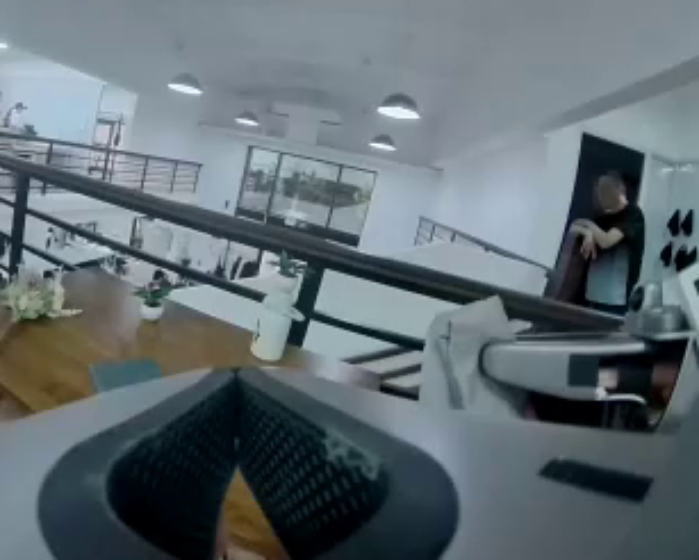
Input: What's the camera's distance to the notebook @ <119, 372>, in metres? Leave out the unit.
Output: 0.566
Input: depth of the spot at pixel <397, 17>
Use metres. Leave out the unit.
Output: 3.312
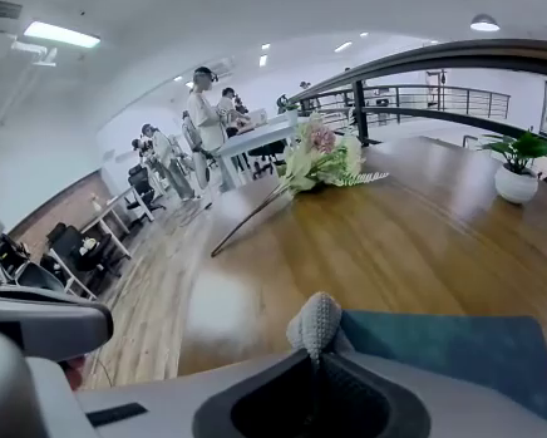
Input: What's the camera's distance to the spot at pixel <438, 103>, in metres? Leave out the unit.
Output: 3.301
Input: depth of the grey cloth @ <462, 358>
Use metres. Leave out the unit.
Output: 0.052
